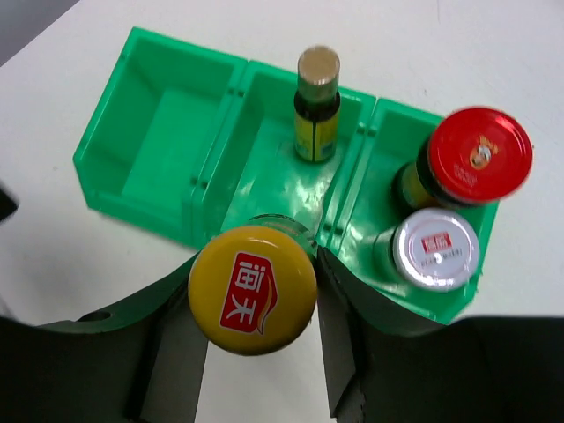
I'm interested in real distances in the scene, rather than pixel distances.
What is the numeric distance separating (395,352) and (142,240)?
36.9 cm

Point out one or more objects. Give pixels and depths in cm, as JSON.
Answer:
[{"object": "slim yellow-capped bottle", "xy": [253, 288], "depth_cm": 8.4}, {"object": "green divided bin", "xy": [150, 132], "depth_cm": 39.1}, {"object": "tan-capped bottle", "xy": [317, 106], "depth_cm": 25.3}, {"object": "red-capped jar", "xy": [480, 154], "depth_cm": 22.5}, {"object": "silver-lidded jar", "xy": [436, 248], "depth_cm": 25.6}]

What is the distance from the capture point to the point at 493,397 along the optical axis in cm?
2.9

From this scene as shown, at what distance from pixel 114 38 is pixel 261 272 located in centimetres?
45.2

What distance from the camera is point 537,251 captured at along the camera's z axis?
343 mm

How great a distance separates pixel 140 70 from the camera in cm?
34.3

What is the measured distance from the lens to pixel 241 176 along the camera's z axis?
375mm

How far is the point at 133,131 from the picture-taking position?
1.204 ft

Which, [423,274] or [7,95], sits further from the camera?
[7,95]

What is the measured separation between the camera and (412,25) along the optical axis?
390 mm

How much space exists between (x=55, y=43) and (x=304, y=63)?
1.217ft

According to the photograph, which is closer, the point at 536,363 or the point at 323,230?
the point at 536,363

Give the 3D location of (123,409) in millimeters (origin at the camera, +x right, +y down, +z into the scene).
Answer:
(-29, 36, 63)

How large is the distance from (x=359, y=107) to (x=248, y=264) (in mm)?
257

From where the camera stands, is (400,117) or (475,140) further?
(400,117)

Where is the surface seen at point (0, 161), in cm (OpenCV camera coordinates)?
(-33.1, -6.5, 40.1)

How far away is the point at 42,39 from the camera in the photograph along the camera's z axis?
0.424 metres

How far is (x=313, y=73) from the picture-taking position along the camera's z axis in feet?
0.734
